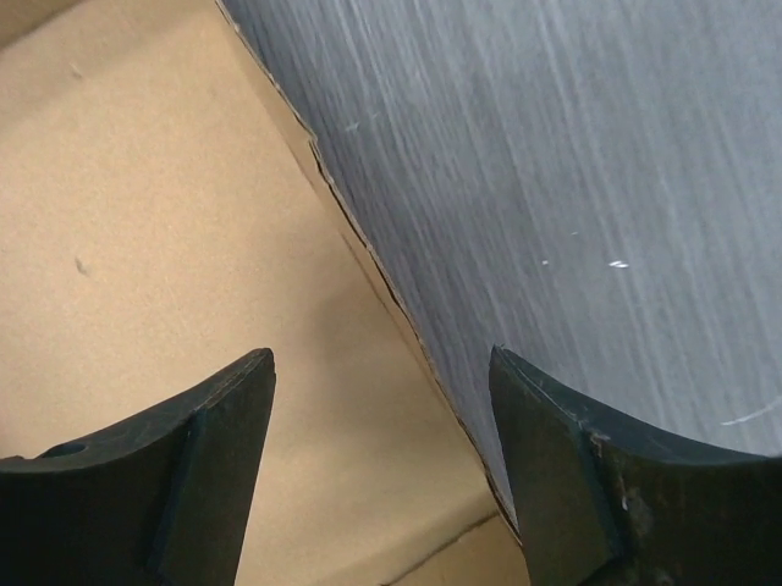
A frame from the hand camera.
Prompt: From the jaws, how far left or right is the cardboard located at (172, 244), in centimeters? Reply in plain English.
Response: The horizontal offset in the image from the tool tip to the cardboard located at (172, 244) is 7.7 cm to the left.

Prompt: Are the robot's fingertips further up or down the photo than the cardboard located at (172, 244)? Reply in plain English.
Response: The robot's fingertips are further down in the photo.

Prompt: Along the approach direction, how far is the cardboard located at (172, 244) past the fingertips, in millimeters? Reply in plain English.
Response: In the gripper's forward direction, the gap from the tips to the cardboard located at (172, 244) measures 48 mm.

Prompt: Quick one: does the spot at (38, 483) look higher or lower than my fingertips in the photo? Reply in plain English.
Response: The spot at (38, 483) is lower in the photo.

